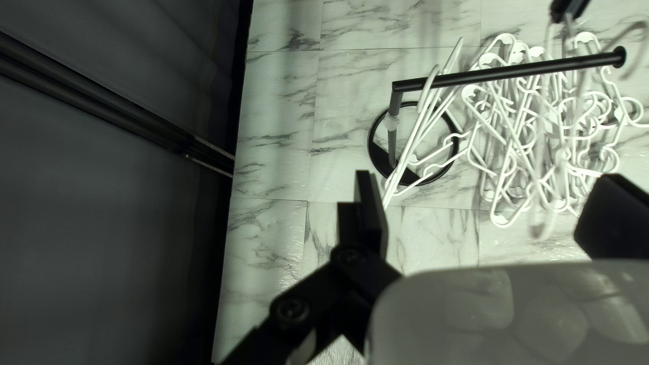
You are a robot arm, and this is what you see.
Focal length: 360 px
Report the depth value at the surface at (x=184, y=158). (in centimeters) About 78.1 cm from the camera.
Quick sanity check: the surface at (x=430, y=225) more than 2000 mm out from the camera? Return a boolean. false
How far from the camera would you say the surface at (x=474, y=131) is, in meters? It's roughly 0.659 m from the lens.
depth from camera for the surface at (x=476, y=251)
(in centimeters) Roughly 63.3 cm.
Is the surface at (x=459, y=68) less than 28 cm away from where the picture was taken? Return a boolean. false
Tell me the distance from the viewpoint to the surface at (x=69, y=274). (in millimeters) 509 mm.
